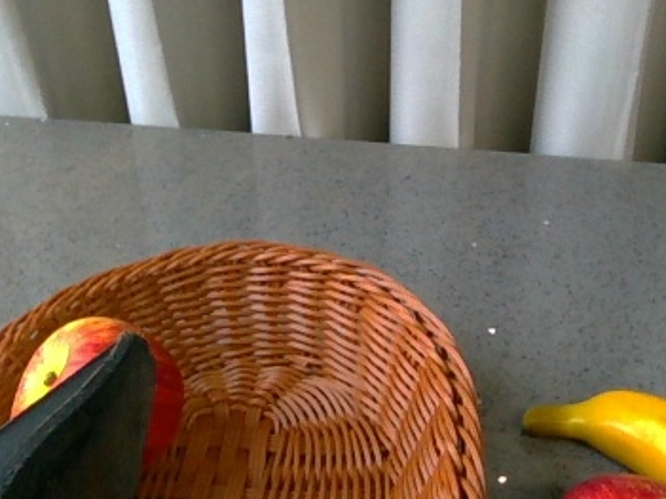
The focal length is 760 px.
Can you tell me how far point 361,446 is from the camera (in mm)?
386

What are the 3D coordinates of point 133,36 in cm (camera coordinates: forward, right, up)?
(66.5, -17.4, 18.7)

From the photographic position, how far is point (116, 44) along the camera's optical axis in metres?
0.728

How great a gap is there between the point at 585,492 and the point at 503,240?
0.280 metres

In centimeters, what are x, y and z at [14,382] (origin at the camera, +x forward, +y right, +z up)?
(37.7, -15.2, -6.3)

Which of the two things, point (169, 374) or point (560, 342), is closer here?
point (169, 374)

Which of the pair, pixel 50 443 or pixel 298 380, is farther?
pixel 298 380

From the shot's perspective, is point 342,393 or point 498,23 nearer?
point 342,393

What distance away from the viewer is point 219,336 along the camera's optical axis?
0.442 metres

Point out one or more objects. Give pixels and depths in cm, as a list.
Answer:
- basket apple [69, 348]: 34.9 cm

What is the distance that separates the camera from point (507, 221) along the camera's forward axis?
58.3 centimetres

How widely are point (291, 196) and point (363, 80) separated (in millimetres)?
143

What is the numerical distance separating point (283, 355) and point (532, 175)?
0.312 m

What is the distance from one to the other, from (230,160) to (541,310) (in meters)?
0.318

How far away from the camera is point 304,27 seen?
628 millimetres

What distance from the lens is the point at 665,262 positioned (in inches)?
20.89

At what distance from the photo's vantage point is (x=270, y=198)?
2.045 feet

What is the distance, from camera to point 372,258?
0.546 m
